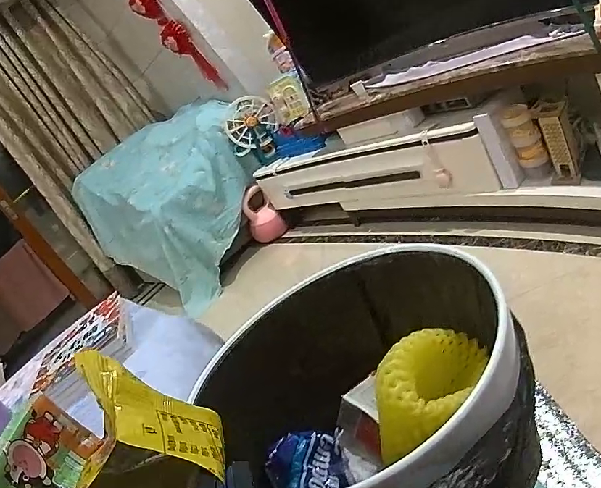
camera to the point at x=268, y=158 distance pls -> 2.03 metres.
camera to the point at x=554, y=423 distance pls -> 0.43 metres.
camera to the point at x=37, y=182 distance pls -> 2.37 metres.
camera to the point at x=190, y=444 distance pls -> 0.11 metres.
